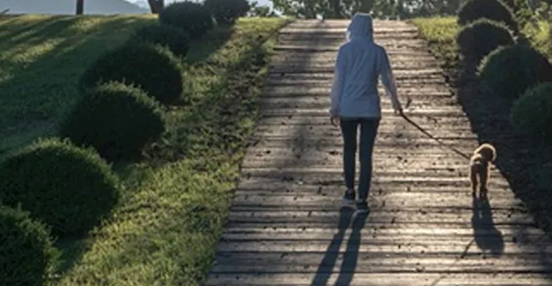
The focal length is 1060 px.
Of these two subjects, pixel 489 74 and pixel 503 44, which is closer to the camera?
pixel 489 74

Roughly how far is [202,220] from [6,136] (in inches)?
297

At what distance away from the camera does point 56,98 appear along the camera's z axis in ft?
66.2

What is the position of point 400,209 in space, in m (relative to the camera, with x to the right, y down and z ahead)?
(1.41, 0.75, 12.02)

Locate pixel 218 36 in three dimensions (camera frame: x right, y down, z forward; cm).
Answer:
(-142, -263, 2620)

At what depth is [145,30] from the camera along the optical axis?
2261 cm

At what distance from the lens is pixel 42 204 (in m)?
11.2

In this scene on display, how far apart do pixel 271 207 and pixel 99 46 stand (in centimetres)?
1458

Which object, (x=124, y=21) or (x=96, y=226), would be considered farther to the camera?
(x=124, y=21)

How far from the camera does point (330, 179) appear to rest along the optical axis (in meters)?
13.6

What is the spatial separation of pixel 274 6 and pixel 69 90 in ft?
103

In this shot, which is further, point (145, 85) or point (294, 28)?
point (294, 28)

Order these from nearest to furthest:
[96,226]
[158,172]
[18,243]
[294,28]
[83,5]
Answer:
[18,243], [96,226], [158,172], [294,28], [83,5]

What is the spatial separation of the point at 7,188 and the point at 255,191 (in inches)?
120

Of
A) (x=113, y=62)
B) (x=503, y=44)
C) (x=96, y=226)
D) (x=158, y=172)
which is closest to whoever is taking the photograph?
(x=96, y=226)

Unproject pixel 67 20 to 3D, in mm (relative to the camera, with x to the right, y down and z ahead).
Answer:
(-6271, -3685, 31990)

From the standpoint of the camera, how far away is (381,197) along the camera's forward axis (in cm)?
1268

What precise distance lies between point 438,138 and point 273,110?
338 centimetres

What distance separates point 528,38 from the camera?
80.4ft

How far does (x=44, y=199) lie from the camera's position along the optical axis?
11.3 meters

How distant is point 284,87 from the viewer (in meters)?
20.3

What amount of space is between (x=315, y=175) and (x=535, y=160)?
312cm

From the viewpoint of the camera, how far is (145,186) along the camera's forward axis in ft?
43.9
